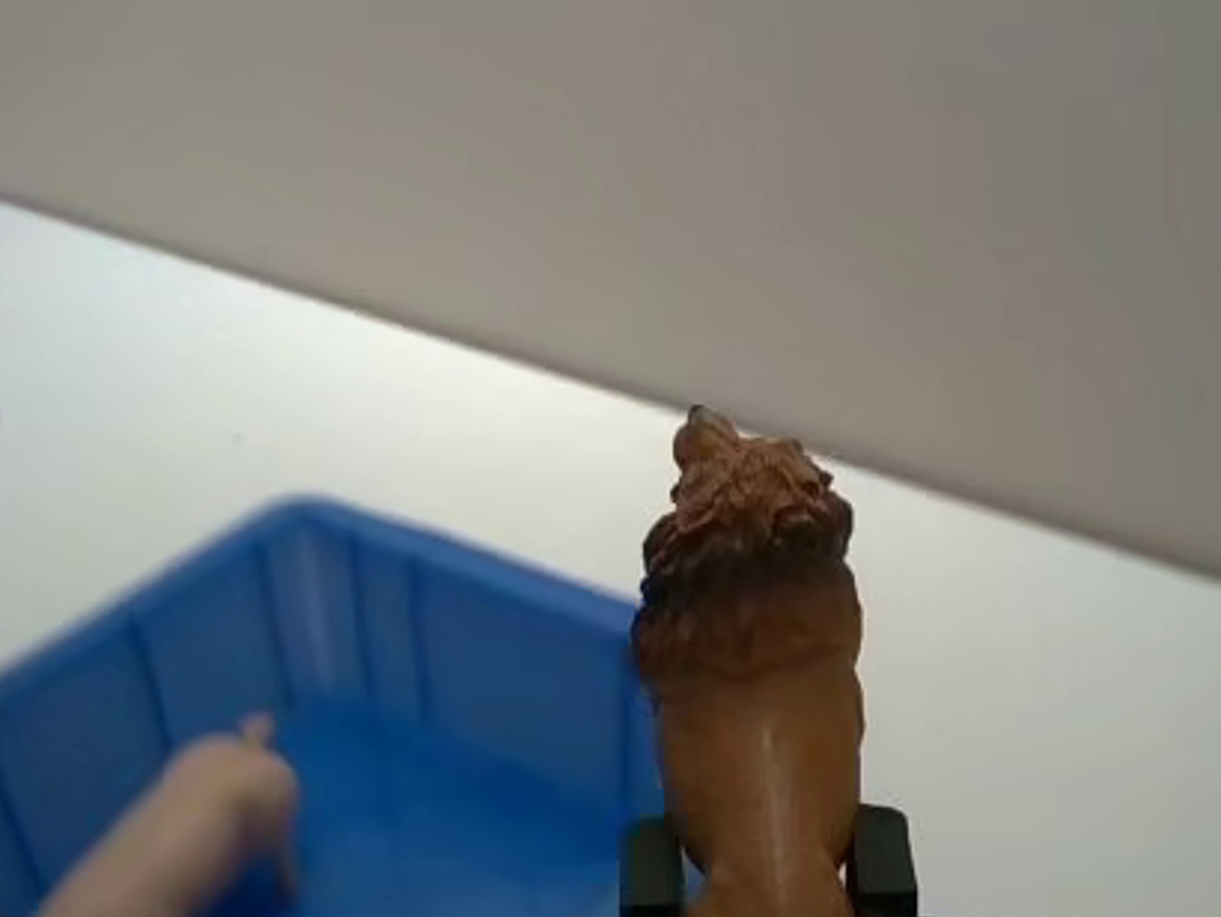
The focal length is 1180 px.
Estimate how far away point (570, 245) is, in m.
0.58
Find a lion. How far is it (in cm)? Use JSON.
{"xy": [743, 701], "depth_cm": 16.3}
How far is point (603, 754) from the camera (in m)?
0.35
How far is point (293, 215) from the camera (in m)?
0.66
